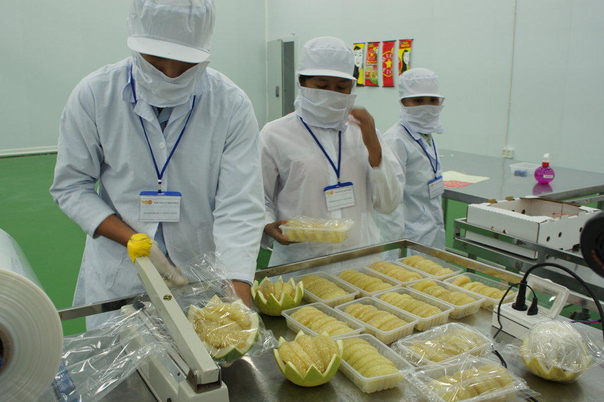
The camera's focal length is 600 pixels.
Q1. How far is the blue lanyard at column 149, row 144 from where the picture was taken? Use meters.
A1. Close to 1.340m.

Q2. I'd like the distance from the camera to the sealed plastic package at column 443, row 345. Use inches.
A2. It's about 44.4in away.

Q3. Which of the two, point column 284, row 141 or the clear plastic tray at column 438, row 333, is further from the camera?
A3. Point column 284, row 141 is further.

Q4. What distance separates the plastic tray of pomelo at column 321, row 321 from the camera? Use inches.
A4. About 47.1in.

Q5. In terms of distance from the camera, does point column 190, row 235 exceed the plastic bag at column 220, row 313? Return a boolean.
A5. True

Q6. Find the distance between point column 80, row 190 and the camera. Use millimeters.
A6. 1321mm from the camera.

